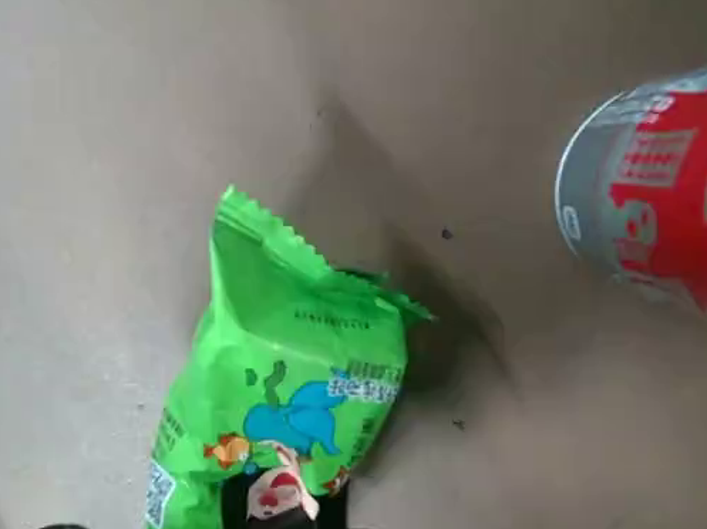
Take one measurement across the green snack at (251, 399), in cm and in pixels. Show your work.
True size ≈ 4.7 cm
Edges: (184, 368), (366, 453)
Apparent size = sqrt((366 - 184)^2 + (453 - 368)^2) = 201 px
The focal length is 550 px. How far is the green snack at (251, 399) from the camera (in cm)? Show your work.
Depth = focal length * true size / apparent size = 550 * 4.7 / 201 = 12.9 cm
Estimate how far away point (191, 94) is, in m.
0.142
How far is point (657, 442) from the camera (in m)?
0.163
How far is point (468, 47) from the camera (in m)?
0.137
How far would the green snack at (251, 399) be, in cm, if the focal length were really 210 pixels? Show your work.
Depth = focal length * true size / apparent size = 210 * 4.7 / 201 = 4.9 cm
